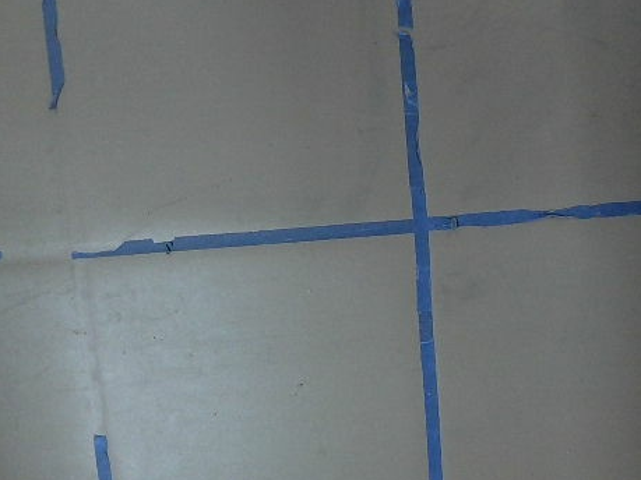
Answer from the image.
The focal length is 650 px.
**camera to the spot at pixel (264, 210) distance pls
Measure in meters. Digits only.**
0.463

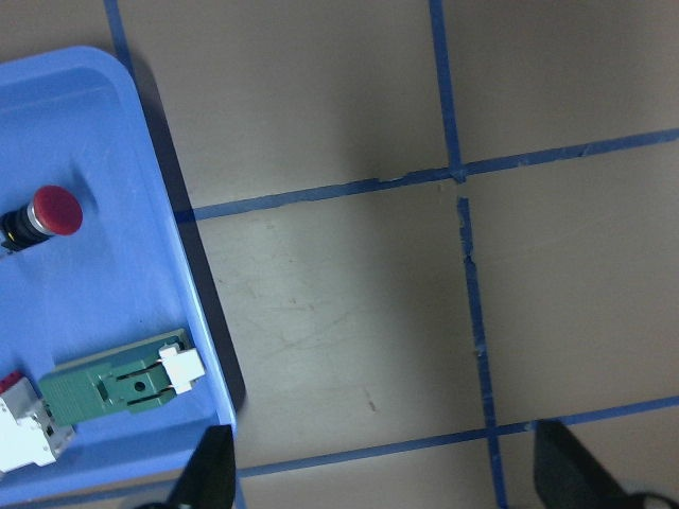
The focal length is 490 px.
**camera to the spot at pixel (644, 177) distance pls
Measure in meters. Digits only.**
0.397

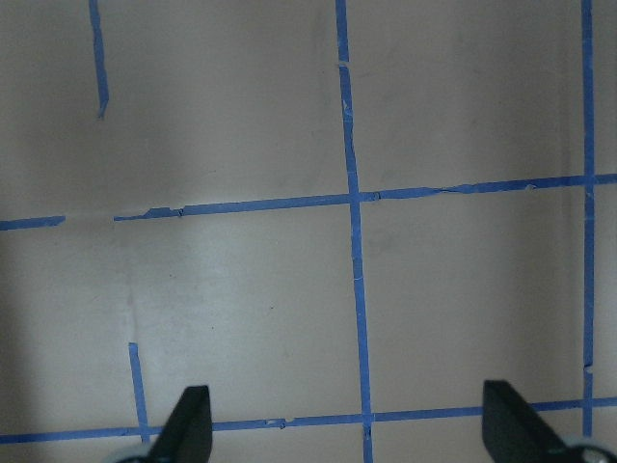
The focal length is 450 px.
**camera to the spot at pixel (457, 127) distance pls
Measure in meters. Digits only.**
0.448

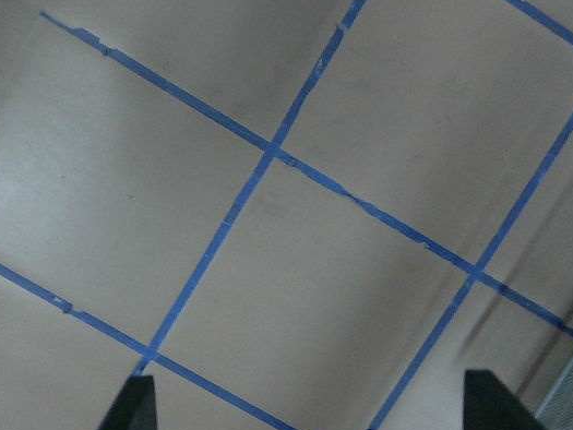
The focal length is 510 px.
**camera to the spot at pixel (371, 277) distance pls
Measure in meters. Digits only.**
0.509

